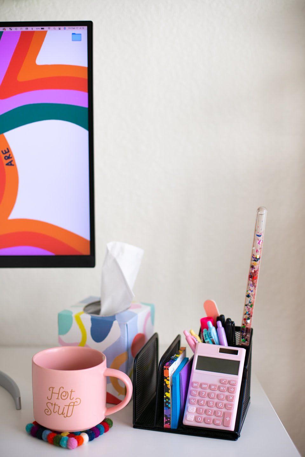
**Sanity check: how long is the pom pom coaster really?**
10.4 centimeters

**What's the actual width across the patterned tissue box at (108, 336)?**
12.4 centimeters

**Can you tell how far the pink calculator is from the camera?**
72.8 centimeters

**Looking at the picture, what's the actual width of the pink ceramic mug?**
12.3 centimeters

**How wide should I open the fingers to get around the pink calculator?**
6.5 centimeters

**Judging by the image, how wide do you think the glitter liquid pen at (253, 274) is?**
1.2 centimeters

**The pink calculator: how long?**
10.6 centimeters

